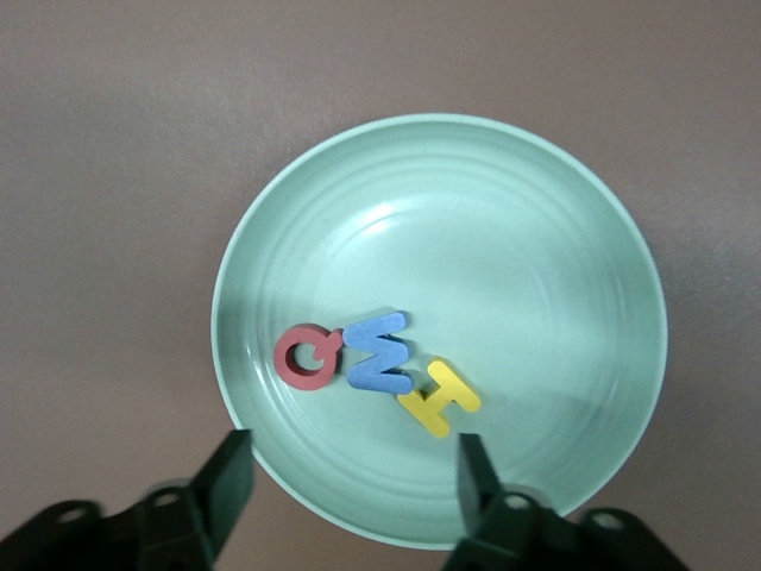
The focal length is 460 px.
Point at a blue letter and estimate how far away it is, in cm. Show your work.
Pixel: (365, 336)
Endpoints: (373, 318), (380, 390)
Span in pixels = √((380 - 373)² + (390 - 318)²) = 72 px
Physical span ≈ 3.5 cm
Distance = focal length · physical span / span in pixels = 460 · 3.5 / 72 = 22.4 cm
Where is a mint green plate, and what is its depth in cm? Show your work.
Pixel: (460, 223)
Endpoints: (221, 390), (653, 263)
Span in pixels = √((653 - 221)² + (390 - 263)²) = 450 px
Physical span ≈ 19.8 cm
Distance = focal length · physical span / span in pixels = 460 · 19.8 / 450 = 20.2 cm
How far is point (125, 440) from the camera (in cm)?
26.1
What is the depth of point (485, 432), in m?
0.230
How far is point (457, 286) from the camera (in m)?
0.220
